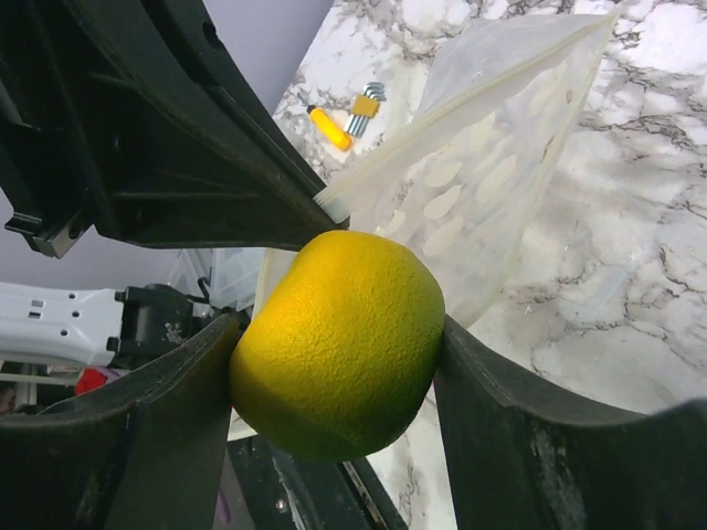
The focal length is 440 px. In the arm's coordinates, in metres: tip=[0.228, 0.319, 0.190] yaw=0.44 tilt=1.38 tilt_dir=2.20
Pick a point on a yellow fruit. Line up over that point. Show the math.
Yellow fruit: pixel (335, 361)
Where the gripper would land: (338, 324)
Error right in the image ≈ 0.026 m
Error up in the image ≈ -0.021 m
Image right, in the arm's axes = (cos(yaw), sin(yaw)) = (cos(0.44), sin(0.44)) = (0.905, 0.426)
Image up, in the arm's axes = (-sin(yaw), cos(yaw)) = (-0.426, 0.905)
Move = error right * image right + error up * image up = 0.026 * (0.905, 0.426) + (-0.021) * (-0.426, 0.905) = (0.032, -0.008) m
New position = tip + move = (0.228, 0.319) + (0.032, -0.008) = (0.260, 0.311) m
Distance to move = sqrt(0.032^2 + (-0.008)^2) = 0.033 m
Lined up already (within 0.02 m)? 0.033 >= 0.02, so no
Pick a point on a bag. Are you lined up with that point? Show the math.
Bag: pixel (453, 188)
Where the gripper would land: (338, 324)
Error right in the image ≈ -0.041 m (measured parallel to the ground, though from here the point appears right of the landing spot)
Error up in the image ≈ 0.159 m
Image right, in the arm's axes = (cos(yaw), sin(yaw)) = (cos(0.44), sin(0.44)) = (0.905, 0.426)
Image up, in the arm's axes = (-sin(yaw), cos(yaw)) = (-0.426, 0.905)
Move = error right * image right + error up * image up = -0.041 * (0.905, 0.426) + 0.159 * (-0.426, 0.905) = (-0.105, 0.126) m
New position = tip + move = (0.228, 0.319) + (-0.105, 0.126) = (0.123, 0.445) m
Distance to move = sqrt((-0.105)^2 + 0.126^2) = 0.164 m
Lined up (within 0.02 m)? 0.164 >= 0.02, so no
